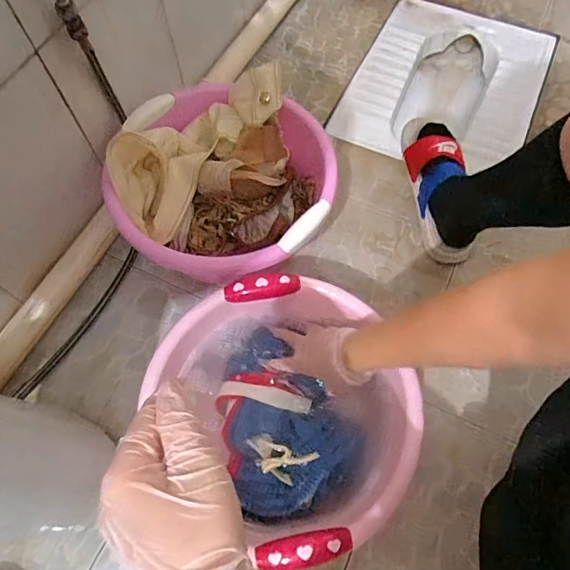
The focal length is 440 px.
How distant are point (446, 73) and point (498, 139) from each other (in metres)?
0.279

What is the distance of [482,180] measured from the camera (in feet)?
2.143

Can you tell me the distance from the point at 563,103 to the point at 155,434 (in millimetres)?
1008

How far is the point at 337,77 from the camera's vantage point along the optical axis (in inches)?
37.22

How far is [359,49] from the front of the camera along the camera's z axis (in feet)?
3.142

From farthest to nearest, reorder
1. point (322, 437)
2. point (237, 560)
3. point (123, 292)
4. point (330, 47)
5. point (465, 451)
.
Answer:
point (330, 47) → point (123, 292) → point (465, 451) → point (322, 437) → point (237, 560)

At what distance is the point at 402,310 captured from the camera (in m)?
0.722

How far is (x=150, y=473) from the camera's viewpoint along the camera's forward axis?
0.718 ft

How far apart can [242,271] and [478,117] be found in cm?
61.7

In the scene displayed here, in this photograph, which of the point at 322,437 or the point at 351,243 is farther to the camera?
the point at 351,243

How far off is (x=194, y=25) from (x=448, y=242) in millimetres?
635

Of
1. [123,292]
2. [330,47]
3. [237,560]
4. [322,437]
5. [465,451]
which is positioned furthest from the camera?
[330,47]

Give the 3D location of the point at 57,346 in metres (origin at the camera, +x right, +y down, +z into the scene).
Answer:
(-0.356, 0.095, 0.696)

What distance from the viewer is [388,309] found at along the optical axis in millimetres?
728

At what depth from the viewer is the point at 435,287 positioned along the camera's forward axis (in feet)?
2.409

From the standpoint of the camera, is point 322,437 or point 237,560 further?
point 322,437

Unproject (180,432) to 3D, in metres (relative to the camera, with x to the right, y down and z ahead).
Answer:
(-0.055, 0.077, 0.233)

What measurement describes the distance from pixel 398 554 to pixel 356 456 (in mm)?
162

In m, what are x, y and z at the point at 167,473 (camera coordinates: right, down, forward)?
(-0.058, 0.094, 0.221)

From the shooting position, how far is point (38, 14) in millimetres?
517

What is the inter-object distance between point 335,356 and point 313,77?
671mm

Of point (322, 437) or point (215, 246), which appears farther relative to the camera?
point (215, 246)

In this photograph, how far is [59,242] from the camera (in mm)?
710
